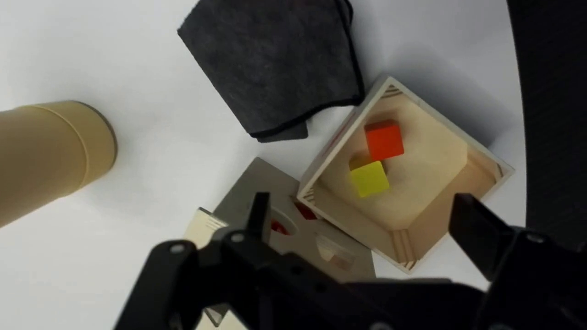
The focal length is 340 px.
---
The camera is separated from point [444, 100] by 32 cm.
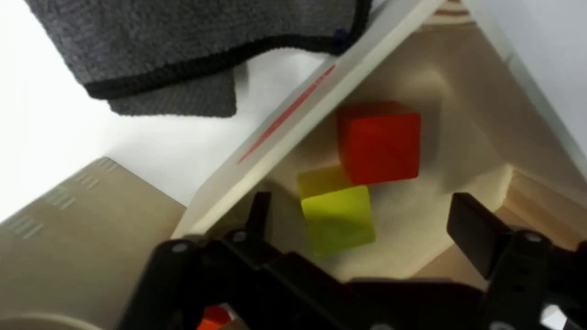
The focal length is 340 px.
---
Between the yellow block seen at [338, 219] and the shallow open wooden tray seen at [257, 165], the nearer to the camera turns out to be the shallow open wooden tray.
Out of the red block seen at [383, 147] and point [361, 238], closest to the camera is the red block seen at [383, 147].
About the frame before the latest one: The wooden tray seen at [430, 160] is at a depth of 34 cm.
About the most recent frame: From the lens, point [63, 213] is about 12 cm away.
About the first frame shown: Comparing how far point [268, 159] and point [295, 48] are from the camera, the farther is point [268, 159].
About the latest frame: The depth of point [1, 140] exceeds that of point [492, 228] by 3 cm.
